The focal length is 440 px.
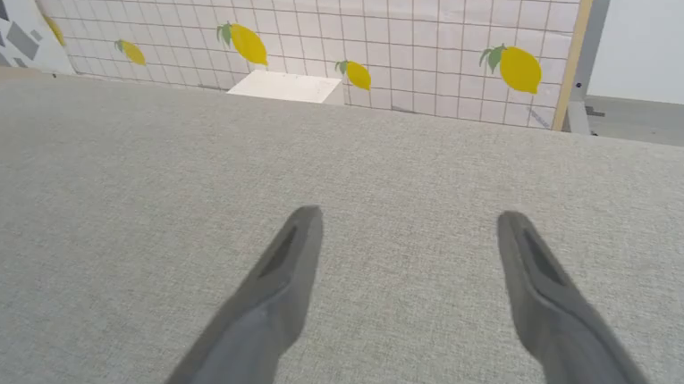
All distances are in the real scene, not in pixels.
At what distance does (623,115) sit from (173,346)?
3.465 ft

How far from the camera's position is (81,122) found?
43.1 cm

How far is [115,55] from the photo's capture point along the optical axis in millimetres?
1155

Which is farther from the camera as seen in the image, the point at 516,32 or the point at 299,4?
the point at 299,4

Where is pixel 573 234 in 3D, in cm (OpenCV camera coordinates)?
(14.4, 2.7, 25.9)

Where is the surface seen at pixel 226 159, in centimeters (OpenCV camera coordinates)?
(-8.9, -2.6, 35.8)

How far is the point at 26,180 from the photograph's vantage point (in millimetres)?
359

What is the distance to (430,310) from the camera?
0.754 ft

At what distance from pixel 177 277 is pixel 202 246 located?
0.082ft

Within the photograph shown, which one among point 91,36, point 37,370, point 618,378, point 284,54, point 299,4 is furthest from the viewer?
point 91,36

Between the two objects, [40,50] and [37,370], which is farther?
[40,50]

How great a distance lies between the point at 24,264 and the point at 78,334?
0.254 ft

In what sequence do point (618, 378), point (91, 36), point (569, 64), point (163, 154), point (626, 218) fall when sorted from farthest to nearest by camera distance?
1. point (91, 36)
2. point (569, 64)
3. point (163, 154)
4. point (626, 218)
5. point (618, 378)

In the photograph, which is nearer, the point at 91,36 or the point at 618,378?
the point at 618,378

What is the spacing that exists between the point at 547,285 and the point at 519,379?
0.144m

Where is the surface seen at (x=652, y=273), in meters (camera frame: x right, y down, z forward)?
(0.176, 0.047, 0.231)

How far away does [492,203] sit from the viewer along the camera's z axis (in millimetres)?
289

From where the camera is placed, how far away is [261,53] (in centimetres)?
99.1

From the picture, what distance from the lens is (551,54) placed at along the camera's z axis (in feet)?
2.484

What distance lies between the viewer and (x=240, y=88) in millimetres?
963

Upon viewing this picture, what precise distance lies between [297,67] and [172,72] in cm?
35.0

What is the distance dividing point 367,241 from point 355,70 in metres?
0.720

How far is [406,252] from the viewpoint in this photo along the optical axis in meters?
0.262
